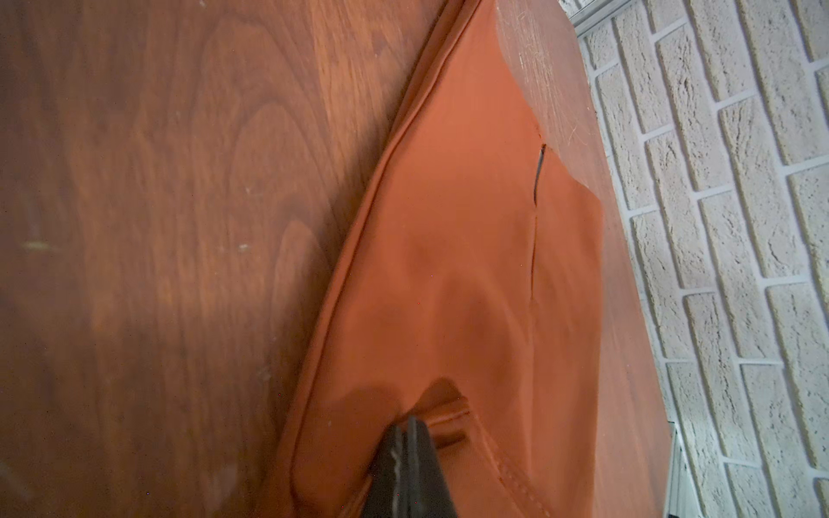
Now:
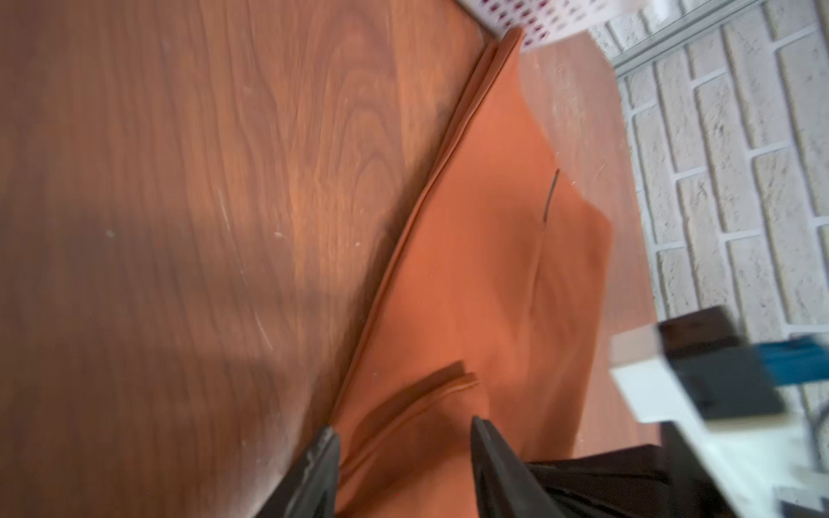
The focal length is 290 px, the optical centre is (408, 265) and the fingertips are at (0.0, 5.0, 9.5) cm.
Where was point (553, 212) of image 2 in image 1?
[542, 190]
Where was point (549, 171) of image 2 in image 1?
[536, 142]
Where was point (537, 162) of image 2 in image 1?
[522, 128]
